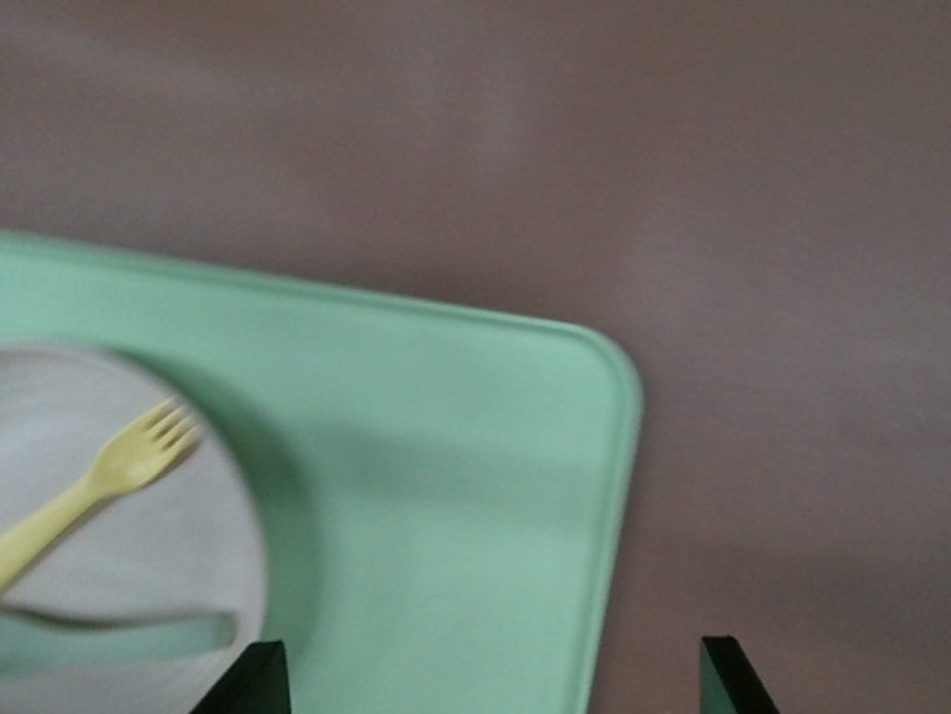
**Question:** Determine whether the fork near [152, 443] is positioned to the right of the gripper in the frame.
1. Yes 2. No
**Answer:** 2

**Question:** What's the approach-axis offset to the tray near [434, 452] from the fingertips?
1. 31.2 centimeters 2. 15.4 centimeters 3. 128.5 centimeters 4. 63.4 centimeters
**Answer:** 2

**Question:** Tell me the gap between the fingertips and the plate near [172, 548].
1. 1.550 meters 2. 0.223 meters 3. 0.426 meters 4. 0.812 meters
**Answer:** 2

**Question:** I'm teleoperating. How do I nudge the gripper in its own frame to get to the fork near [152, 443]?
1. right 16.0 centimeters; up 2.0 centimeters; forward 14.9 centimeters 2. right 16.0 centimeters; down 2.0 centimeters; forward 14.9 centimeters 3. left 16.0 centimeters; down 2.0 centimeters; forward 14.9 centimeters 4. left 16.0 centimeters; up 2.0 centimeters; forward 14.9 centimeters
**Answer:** 4

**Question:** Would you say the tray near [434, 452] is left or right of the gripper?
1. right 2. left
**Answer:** 2

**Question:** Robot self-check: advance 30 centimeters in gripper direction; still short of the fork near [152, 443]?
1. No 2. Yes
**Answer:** 1

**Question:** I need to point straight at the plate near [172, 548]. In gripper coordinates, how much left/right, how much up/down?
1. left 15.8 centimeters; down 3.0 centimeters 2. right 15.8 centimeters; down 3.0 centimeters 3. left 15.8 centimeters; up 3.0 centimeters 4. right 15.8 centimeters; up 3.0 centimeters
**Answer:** 1

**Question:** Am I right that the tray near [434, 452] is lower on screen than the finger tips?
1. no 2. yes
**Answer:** 1

